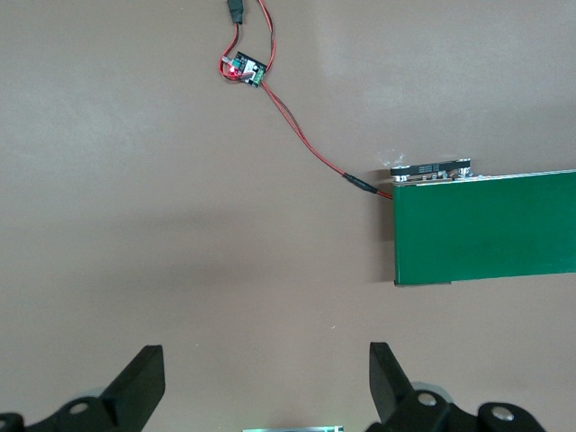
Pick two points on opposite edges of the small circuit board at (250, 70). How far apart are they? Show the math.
True size ≈ 5.0 cm
Opposite edges: (231, 61), (262, 77)
Size in the image = √((262 − 231)² + (77 − 61)²) = 35 px
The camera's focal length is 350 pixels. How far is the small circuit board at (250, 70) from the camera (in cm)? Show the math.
Depth = focal length × true size ÷ size in the image = 350 × 5.0 ÷ 35 = 50.0 cm
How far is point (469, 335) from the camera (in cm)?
61.0
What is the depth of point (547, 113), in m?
0.524
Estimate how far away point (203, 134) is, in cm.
55.1
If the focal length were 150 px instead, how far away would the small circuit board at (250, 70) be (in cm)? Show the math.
Depth = focal length × true size ÷ size in the image = 150 × 5.0 ÷ 35 = 21.4 cm
